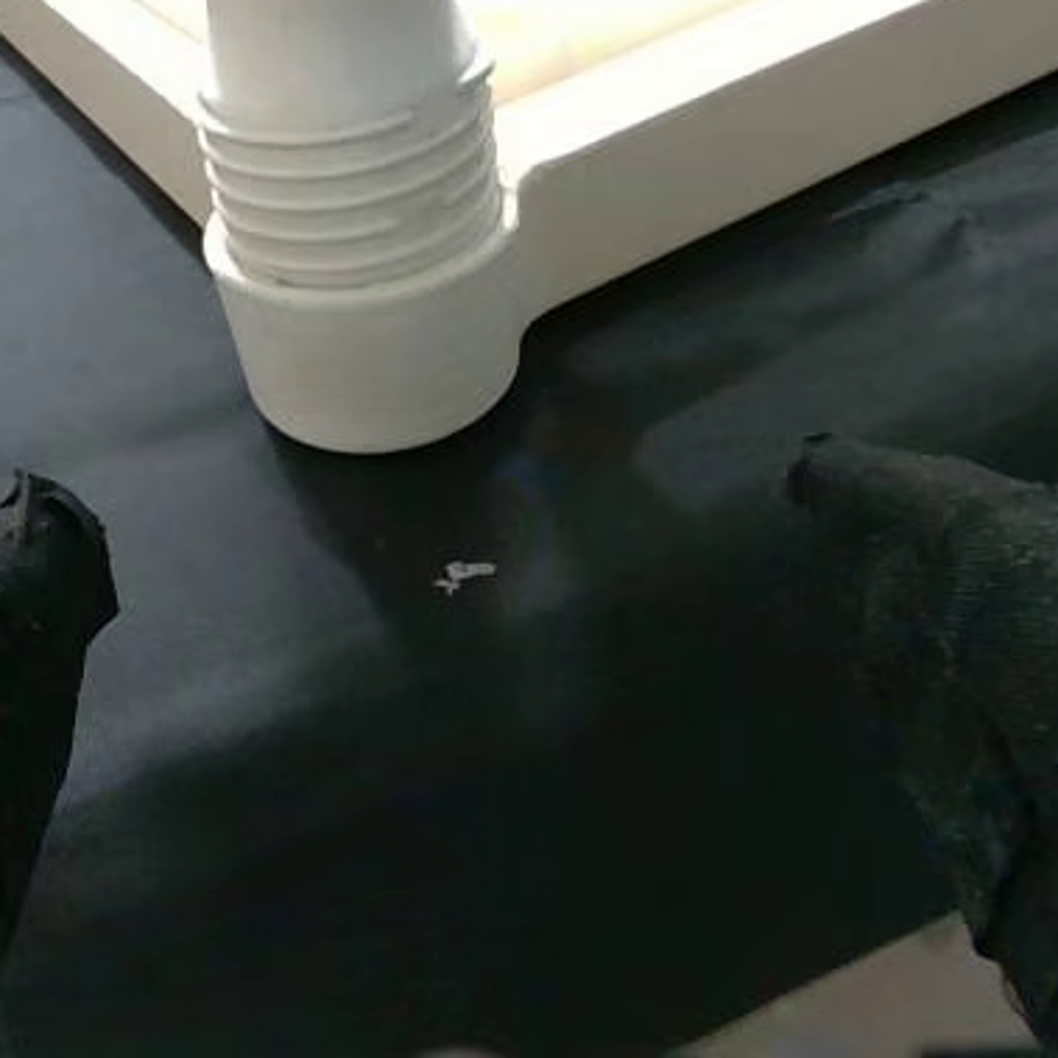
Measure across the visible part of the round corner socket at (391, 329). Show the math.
Actual span ≈ 4.8 cm
Edges: (236, 340), (523, 321)
Apparent span = sqrt((523 - 236)^2 + (340 - 321)^2) = 288 px
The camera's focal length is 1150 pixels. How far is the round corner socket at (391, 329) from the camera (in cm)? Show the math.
Depth = focal length * actual span / apparent span = 1150 * 4.8 / 288 = 19.2 cm
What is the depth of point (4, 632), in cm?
8.0
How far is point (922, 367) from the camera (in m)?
0.19
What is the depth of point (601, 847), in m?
0.17
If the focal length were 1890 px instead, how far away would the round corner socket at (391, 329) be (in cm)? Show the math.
Depth = focal length * actual span / apparent span = 1890 * 4.8 / 288 = 31.5 cm
